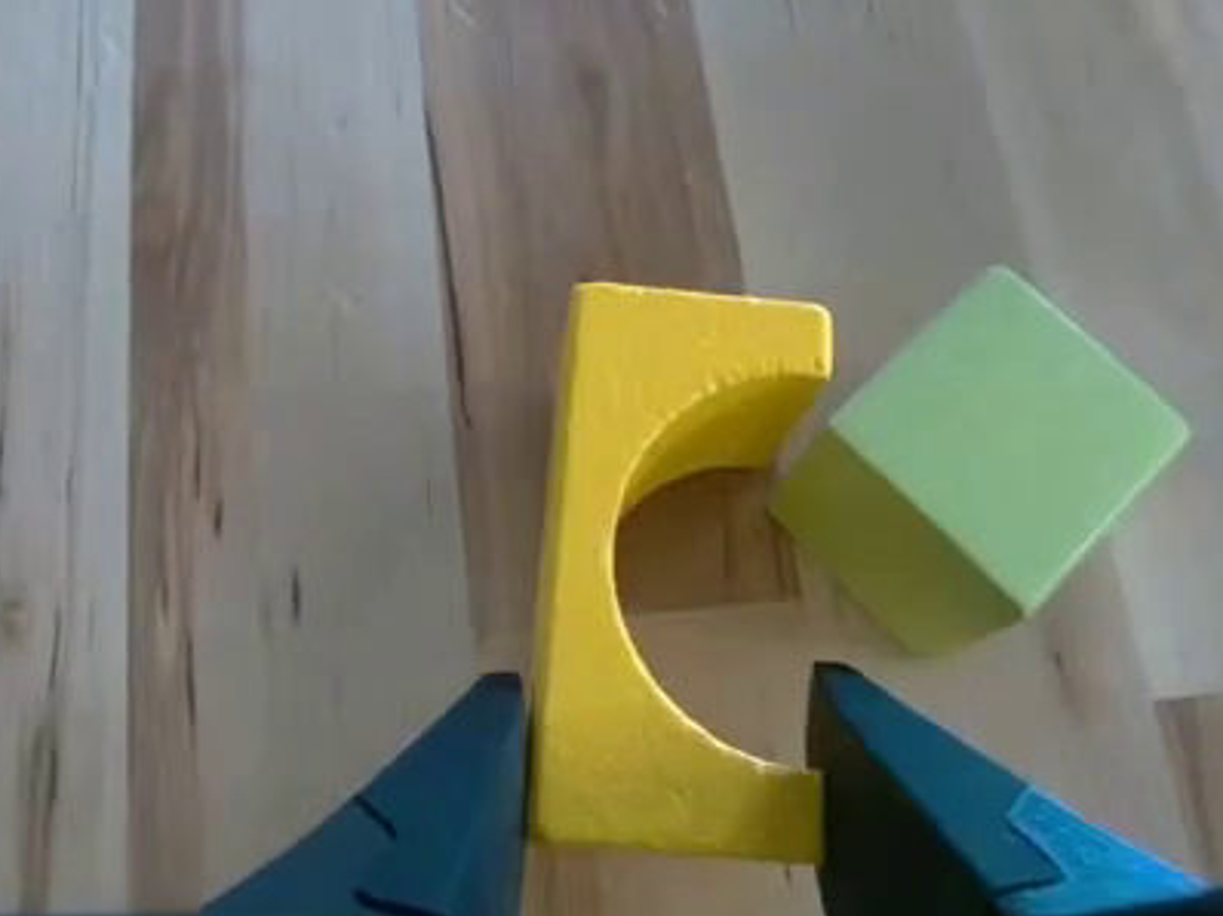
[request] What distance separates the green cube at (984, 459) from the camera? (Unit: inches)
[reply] 4.3 inches
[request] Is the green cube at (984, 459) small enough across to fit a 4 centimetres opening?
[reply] Yes
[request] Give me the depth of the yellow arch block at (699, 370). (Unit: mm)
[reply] 108 millimetres
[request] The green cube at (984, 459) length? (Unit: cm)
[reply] 4.1 centimetres
